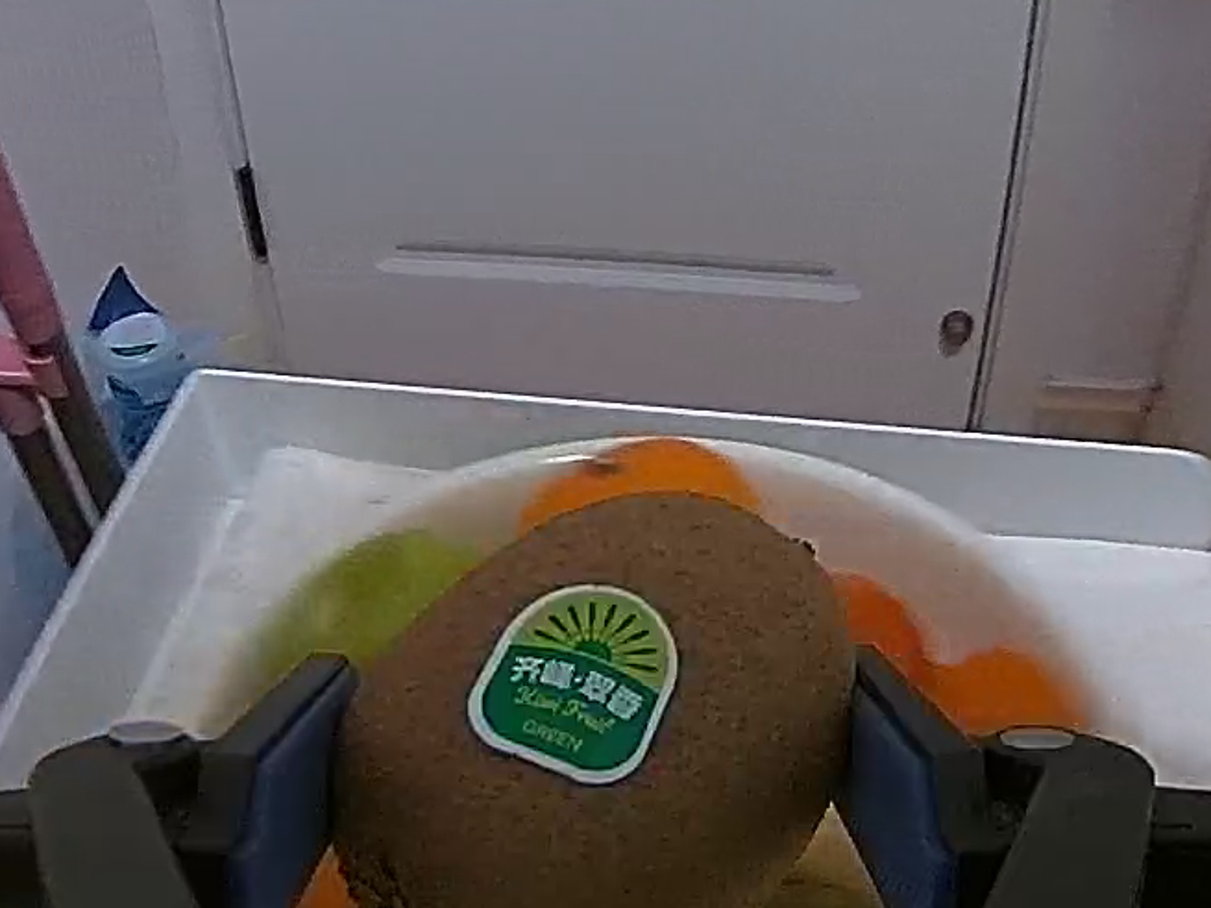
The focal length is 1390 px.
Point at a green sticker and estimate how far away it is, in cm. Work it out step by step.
Position in the image: (575, 687)
Edge pixels: (493, 643), (663, 711)
Size in the image = sqrt((663 - 493)^2 + (711 - 643)^2) = 183 px
Actual size ≈ 1.8 cm
Distance from the camera = focal length * actual size / size in the image = 1390 * 1.8 / 183 = 13.7 cm
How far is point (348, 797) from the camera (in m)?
0.129
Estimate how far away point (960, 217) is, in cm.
129.4
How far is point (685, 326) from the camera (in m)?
1.427
